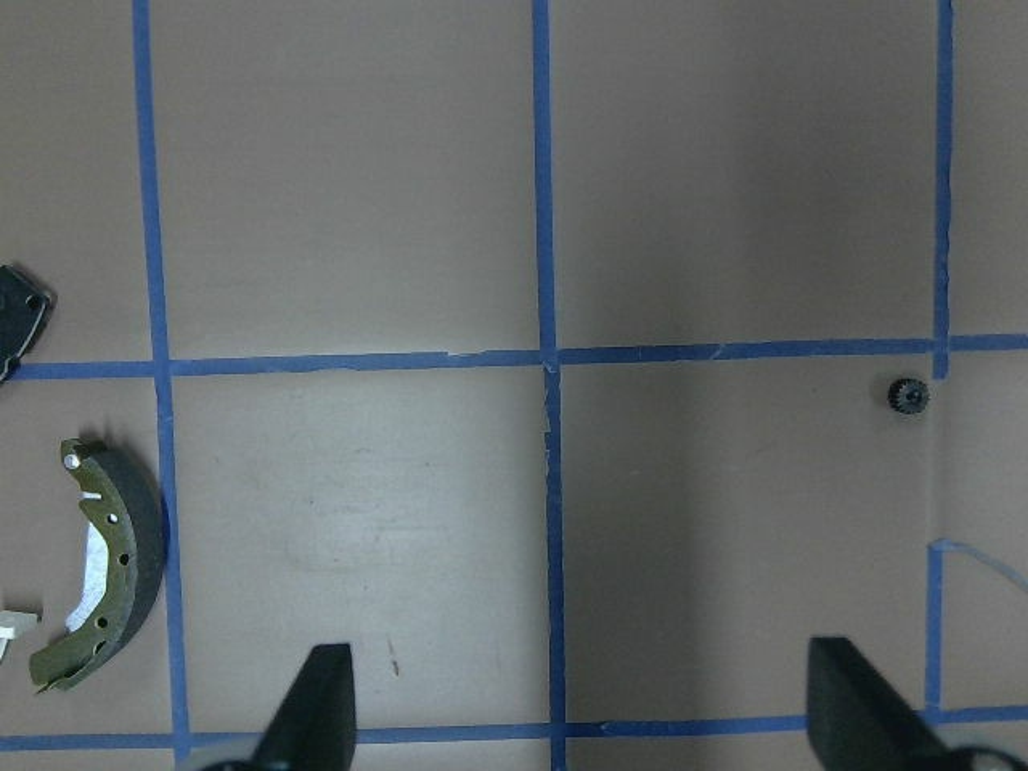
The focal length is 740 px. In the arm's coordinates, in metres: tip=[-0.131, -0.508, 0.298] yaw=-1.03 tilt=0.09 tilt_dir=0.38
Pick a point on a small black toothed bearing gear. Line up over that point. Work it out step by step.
Small black toothed bearing gear: at (908, 394)
Where the gripper would land: (535, 468)
Error right in the picture ≈ 0.231 m
Error up in the picture ≈ 0.042 m
Picture right, in the arm's axes = (cos(yaw), sin(yaw)) = (cos(-1.03), sin(-1.03)) = (0.515, -0.857)
Picture up, in the arm's axes = (-sin(yaw), cos(yaw)) = (0.857, 0.515)
Move = error right · picture right + error up · picture up = 0.231 · (0.515, -0.857) + 0.042 · (0.857, 0.515) = (0.155, -0.176) m
Target = tip + move = (-0.131, -0.508) + (0.155, -0.176) = (0.024, -0.684) m
Distance to move = √(0.155² + (-0.176)²) = 0.235 m
Lined up before moving (within 0.02 m)? 0.235 ≥ 0.02, so no
